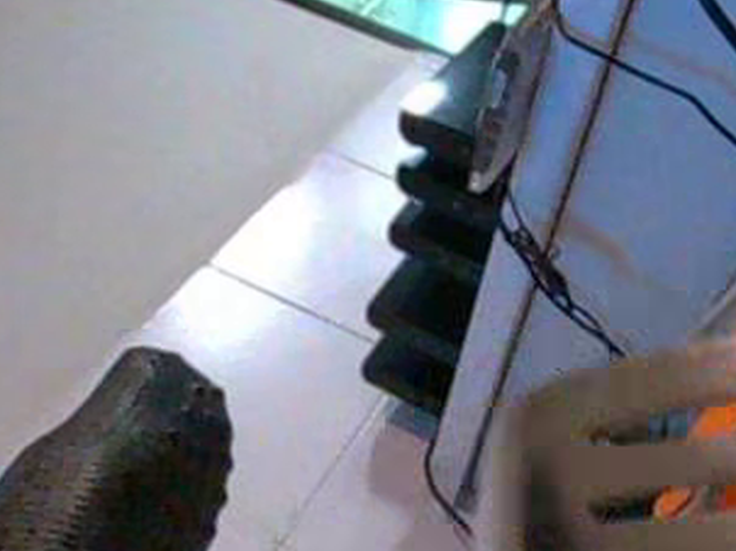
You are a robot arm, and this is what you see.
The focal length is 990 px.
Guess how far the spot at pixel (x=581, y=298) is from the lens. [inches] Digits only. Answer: 28.4
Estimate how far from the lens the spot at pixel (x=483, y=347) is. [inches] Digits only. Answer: 31.7
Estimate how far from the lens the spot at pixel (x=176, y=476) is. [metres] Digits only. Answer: 0.084
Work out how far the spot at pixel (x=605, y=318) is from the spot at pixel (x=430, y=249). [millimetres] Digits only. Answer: 180
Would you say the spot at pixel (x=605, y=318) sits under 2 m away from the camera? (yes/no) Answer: Yes.
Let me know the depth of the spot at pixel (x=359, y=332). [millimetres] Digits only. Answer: 1054
